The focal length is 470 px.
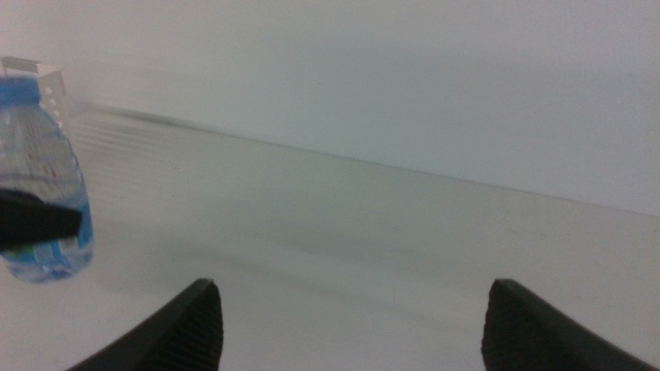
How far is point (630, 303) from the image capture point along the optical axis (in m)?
0.439

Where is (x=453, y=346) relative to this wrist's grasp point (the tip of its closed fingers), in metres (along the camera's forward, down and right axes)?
(0.285, 0.108, 0.100)

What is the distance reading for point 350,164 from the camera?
0.665 meters

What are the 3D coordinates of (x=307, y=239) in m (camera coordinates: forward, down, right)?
(0.528, 0.062, -0.025)

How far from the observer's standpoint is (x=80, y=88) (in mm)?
838

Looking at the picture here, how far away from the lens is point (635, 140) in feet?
1.711

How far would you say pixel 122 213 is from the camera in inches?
22.65

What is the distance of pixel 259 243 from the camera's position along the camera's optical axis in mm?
523

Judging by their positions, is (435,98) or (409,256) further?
(435,98)

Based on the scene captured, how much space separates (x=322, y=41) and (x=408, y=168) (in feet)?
0.683

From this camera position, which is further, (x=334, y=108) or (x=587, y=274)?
(x=334, y=108)

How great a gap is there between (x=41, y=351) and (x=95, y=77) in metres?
0.544

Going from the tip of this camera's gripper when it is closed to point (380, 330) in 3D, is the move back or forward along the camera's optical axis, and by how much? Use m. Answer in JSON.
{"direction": "forward", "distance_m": 0.301}

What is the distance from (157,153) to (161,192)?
0.114m

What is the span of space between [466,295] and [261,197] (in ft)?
0.920

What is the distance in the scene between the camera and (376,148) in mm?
662

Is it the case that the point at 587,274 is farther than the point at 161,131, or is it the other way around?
the point at 161,131

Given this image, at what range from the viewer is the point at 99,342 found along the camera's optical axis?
417 millimetres

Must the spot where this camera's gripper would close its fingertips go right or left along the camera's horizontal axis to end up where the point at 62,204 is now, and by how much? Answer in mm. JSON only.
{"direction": "left", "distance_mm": 200}

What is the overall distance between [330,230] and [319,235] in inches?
0.64

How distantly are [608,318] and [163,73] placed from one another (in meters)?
0.679

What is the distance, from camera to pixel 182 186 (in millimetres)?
626

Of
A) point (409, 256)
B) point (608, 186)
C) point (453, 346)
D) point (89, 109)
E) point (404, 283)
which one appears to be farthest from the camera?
point (89, 109)

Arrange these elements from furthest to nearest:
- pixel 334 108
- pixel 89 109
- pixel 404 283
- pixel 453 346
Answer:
1. pixel 89 109
2. pixel 334 108
3. pixel 404 283
4. pixel 453 346

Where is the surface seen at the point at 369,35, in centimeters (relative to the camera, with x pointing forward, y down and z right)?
(58.5, -18.7, 5.0)

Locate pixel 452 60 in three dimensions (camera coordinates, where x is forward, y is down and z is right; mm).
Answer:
(560, -149, 146)

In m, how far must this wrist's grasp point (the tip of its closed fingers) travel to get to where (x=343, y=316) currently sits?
0.328
